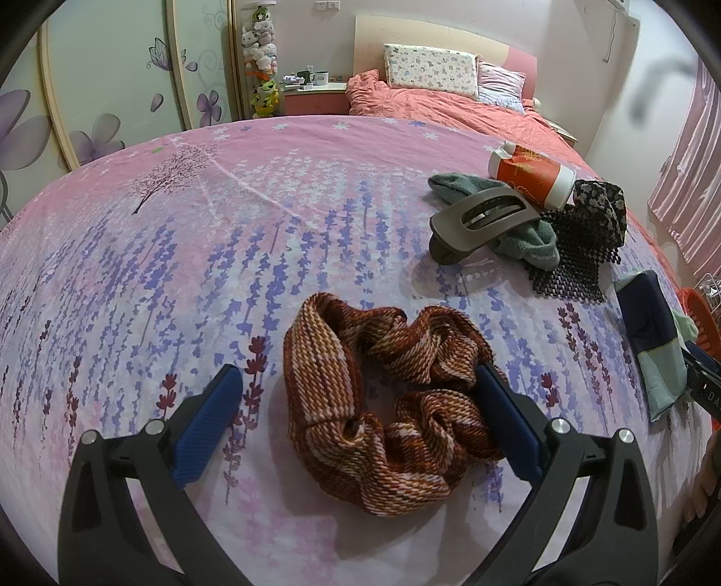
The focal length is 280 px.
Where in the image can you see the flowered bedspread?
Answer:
(180, 253)
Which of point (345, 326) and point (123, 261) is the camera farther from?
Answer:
point (123, 261)
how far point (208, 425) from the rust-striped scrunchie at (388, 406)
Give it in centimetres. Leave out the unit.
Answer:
7.1
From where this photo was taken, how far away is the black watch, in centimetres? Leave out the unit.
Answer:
Not in view.
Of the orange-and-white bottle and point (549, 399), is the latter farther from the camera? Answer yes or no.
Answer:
No.
